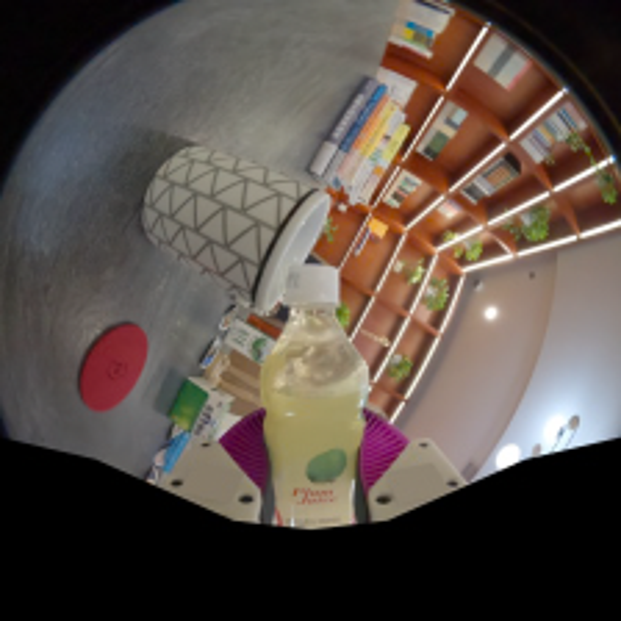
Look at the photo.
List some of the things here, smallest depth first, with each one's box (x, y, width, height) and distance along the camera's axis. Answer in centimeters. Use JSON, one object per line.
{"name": "white patterned bin", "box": [141, 147, 189, 166], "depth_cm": 10.0}
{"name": "green box", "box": [169, 377, 39, 55], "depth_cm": 32.4}
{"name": "book", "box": [324, 83, 64, 106], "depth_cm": 32.5}
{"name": "book", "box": [310, 78, 70, 102], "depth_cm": 32.6}
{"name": "green potted plant", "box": [444, 230, 38, 31], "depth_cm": 196.3}
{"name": "green potted plant", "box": [405, 258, 22, 28], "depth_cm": 231.2}
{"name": "green potted plant", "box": [424, 277, 25, 33], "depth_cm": 231.6}
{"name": "green potted plant", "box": [388, 355, 25, 25], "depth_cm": 232.3}
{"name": "green potted plant", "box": [322, 216, 16, 28], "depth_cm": 238.8}

